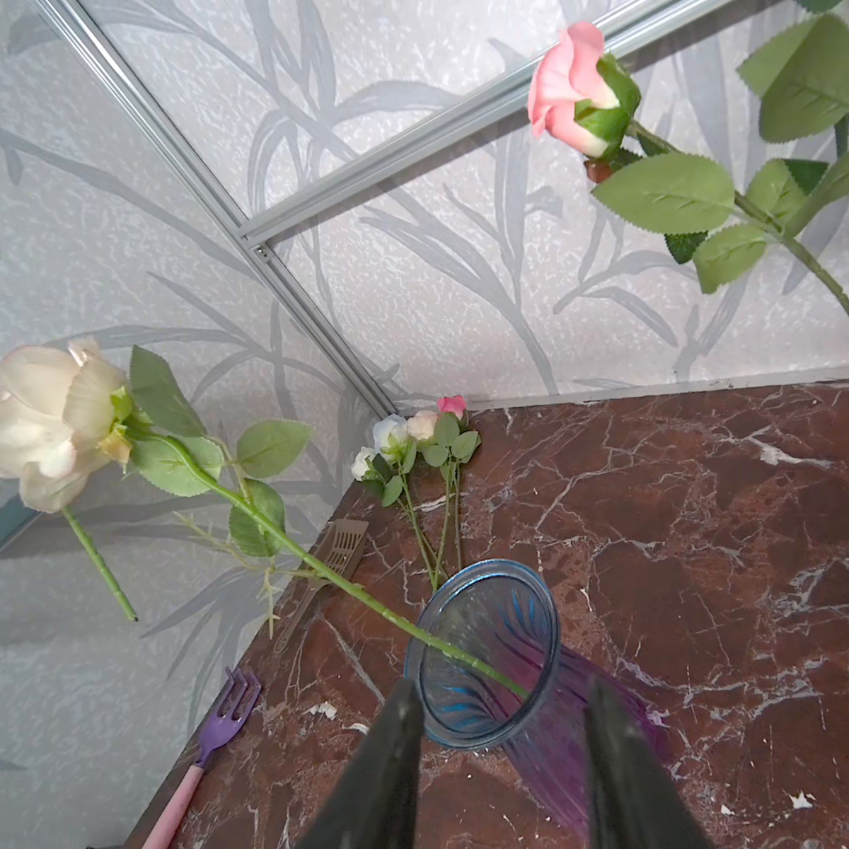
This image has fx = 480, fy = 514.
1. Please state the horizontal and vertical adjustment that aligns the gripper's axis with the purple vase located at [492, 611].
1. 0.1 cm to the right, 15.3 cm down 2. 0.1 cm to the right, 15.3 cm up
1
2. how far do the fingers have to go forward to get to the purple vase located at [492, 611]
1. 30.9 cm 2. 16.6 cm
2
